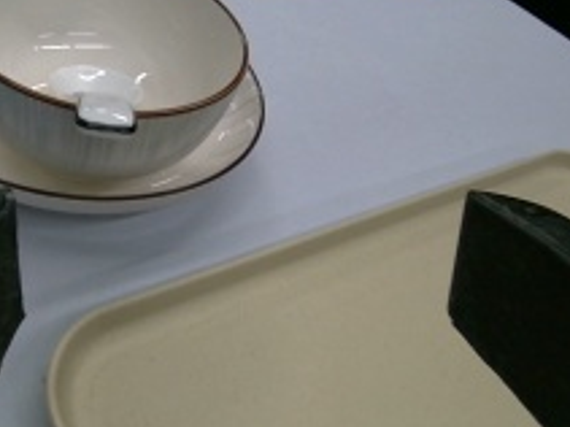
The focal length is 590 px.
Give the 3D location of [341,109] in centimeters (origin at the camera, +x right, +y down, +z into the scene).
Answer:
(3.3, -6.5, 37.7)

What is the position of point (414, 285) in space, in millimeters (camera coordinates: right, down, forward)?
(58, 33, 286)

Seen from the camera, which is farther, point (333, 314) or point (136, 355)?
point (333, 314)

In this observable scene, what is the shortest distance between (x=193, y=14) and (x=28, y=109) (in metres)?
0.10

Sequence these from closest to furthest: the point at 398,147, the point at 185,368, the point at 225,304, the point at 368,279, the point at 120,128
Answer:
the point at 120,128, the point at 185,368, the point at 225,304, the point at 368,279, the point at 398,147

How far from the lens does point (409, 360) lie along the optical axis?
0.25 meters

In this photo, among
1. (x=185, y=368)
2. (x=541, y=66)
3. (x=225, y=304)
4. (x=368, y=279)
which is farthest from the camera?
(x=541, y=66)

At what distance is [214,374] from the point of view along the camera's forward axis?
213 mm

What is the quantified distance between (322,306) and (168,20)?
0.473 ft

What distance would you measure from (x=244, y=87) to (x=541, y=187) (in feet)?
0.66

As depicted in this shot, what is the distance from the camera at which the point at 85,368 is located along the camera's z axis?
193 mm

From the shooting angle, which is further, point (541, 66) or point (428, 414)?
point (541, 66)

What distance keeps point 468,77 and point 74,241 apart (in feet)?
1.14

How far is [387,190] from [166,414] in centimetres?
18.8

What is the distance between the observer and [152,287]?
21.4cm

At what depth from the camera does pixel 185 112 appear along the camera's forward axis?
199 millimetres

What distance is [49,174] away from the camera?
0.21 m

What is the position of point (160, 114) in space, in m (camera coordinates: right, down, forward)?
(-0.042, -0.033, 0.192)

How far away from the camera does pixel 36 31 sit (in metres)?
0.25

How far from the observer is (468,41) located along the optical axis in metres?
0.52

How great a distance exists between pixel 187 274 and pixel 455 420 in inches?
4.69

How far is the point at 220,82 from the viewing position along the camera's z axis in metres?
0.24

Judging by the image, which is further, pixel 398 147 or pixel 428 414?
pixel 398 147
